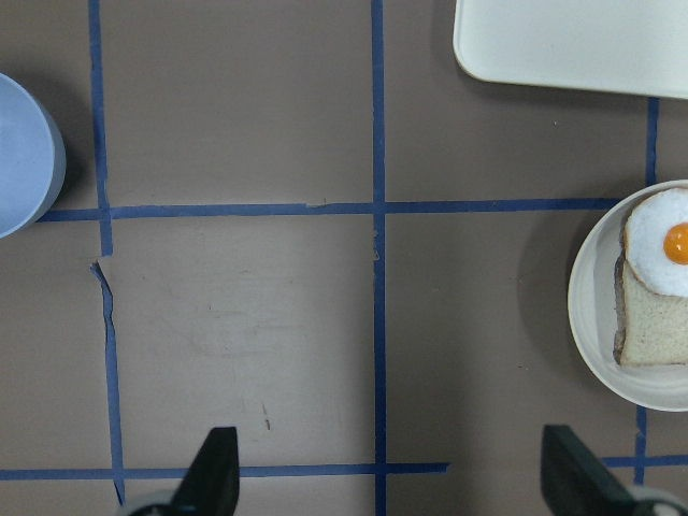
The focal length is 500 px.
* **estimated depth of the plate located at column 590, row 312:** 17 in
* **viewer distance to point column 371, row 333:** 18 in
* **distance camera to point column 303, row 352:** 18 in
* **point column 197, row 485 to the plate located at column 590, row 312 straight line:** 16 in
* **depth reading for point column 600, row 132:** 17 in
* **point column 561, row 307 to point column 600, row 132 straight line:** 6 in
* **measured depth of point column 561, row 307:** 18 in
